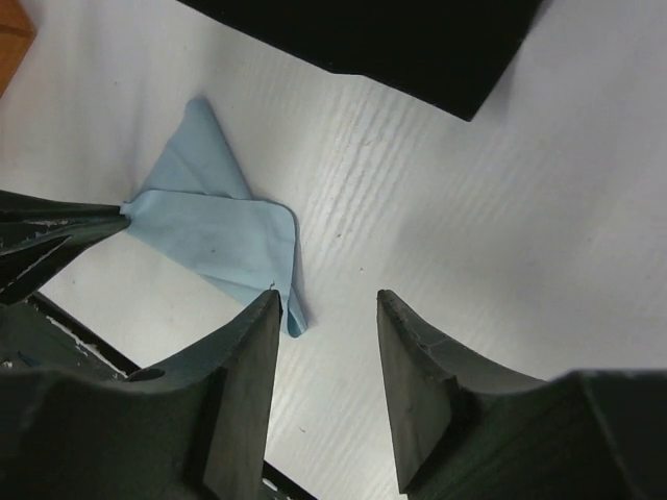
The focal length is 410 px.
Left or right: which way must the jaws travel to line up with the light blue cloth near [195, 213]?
Left
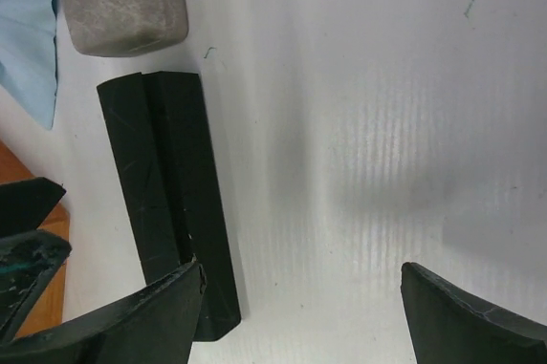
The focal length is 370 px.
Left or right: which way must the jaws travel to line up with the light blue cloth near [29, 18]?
Left
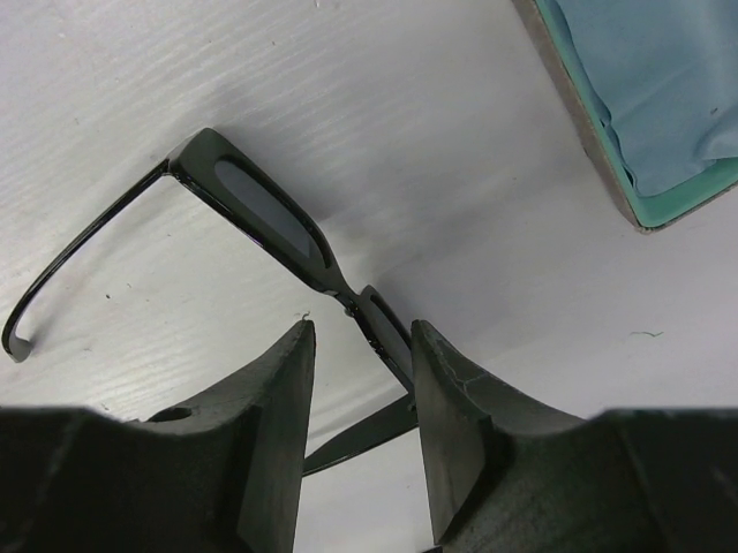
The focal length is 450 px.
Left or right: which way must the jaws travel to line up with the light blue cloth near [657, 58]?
Right
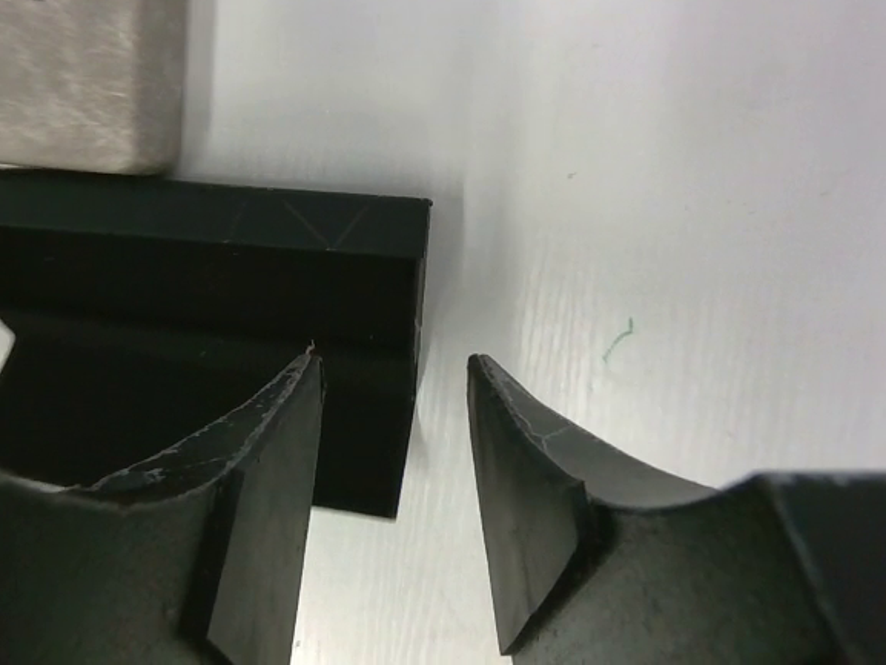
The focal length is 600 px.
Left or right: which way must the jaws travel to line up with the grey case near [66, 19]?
Left
